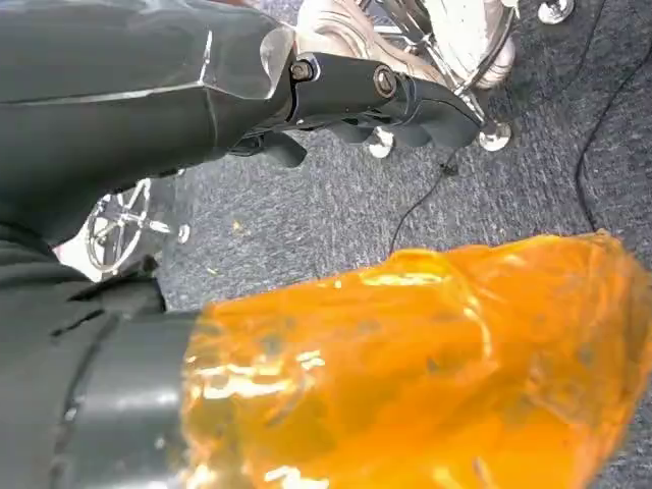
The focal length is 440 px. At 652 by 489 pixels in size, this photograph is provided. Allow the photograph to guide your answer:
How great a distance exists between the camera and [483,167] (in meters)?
0.568

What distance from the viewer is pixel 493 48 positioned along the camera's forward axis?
51.0 cm

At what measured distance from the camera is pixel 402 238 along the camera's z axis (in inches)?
24.22

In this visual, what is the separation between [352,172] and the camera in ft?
2.248

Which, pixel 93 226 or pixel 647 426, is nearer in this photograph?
pixel 647 426

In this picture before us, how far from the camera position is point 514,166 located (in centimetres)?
54.4

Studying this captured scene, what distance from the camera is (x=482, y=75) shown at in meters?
0.520

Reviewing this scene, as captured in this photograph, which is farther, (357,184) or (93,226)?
(93,226)

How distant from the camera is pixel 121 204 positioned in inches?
36.22

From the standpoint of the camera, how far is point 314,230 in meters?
0.706

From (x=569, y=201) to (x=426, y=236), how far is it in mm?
185

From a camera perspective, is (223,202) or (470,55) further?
(223,202)

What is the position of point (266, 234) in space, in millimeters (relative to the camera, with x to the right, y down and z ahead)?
(-101, -17, 767)

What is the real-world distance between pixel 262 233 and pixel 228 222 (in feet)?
0.302

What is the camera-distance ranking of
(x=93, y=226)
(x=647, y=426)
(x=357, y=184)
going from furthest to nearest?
(x=93, y=226), (x=357, y=184), (x=647, y=426)

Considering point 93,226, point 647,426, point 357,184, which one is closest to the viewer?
point 647,426

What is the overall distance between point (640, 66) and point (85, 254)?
3.276 feet

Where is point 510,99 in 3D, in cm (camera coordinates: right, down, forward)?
(24.6, -19.3, 56.2)

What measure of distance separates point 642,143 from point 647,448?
0.332 meters

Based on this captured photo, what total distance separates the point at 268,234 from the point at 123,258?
13.51 inches

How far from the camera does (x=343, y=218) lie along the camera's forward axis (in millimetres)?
678

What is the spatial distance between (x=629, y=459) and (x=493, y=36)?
0.496 m

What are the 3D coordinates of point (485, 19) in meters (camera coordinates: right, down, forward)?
(0.187, -0.263, 0.496)
